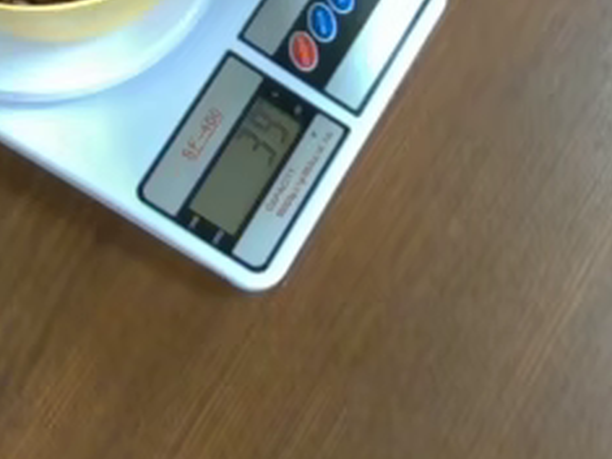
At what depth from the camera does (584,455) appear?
326 mm

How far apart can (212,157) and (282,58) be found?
49 mm

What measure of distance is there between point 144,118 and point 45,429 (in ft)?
0.395

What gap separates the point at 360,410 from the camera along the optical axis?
12.61 inches

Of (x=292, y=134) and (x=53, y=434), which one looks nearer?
(x=53, y=434)

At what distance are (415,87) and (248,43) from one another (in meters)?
0.074

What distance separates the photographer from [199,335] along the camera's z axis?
32.0cm

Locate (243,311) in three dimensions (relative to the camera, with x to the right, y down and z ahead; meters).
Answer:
(-0.025, 0.032, 0.325)

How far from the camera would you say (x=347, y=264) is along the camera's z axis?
33.4 cm

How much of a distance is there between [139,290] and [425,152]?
12.8 centimetres

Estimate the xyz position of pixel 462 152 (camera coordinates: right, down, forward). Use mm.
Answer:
(63, -31, 352)

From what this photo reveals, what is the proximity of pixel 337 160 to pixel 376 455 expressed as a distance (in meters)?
0.113

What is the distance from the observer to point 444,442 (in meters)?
0.321

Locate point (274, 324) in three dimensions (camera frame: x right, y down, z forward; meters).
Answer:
(-0.013, 0.037, 0.325)

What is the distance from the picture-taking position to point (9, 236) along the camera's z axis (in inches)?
12.67

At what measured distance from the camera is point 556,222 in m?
0.349

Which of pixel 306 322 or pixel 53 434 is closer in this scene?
pixel 53 434

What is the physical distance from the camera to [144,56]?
12.23 inches

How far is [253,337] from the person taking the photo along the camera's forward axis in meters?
0.323

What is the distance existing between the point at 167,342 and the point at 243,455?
0.051 meters
